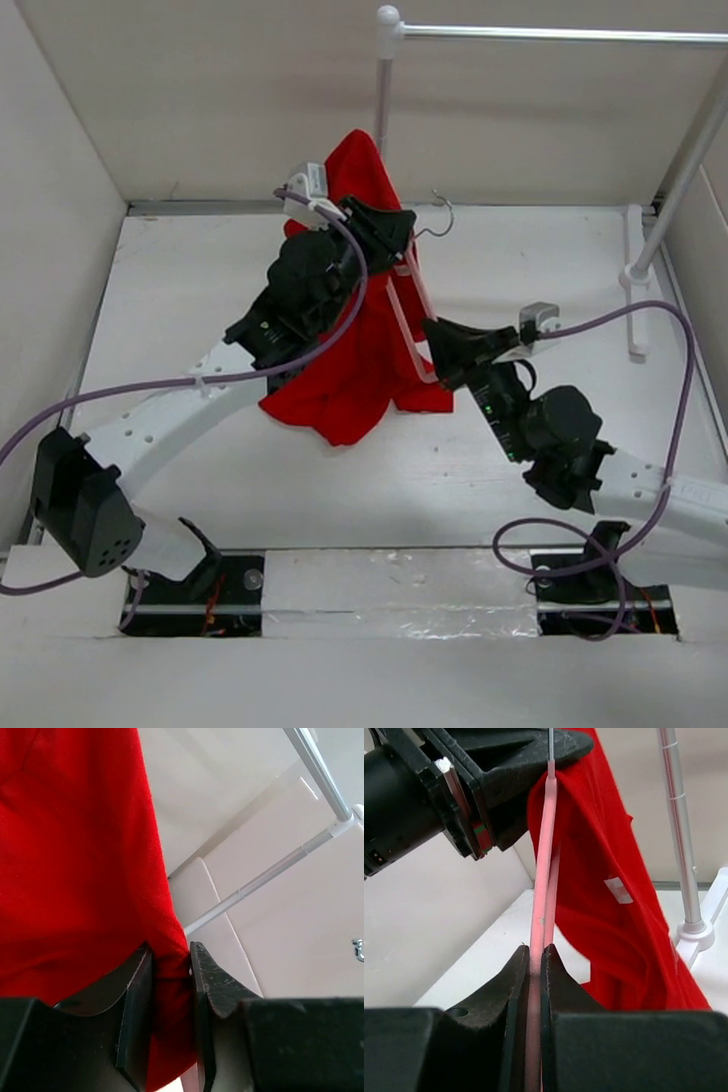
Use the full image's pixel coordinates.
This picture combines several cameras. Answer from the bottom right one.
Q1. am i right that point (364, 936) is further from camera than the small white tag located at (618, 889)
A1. yes

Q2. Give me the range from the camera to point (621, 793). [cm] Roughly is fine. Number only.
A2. 66

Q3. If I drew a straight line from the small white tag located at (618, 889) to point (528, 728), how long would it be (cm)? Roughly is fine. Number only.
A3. 12

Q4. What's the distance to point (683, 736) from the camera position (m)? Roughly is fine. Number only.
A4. 0.54

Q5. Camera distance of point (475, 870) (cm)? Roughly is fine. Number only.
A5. 86

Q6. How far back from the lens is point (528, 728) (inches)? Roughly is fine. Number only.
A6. 8

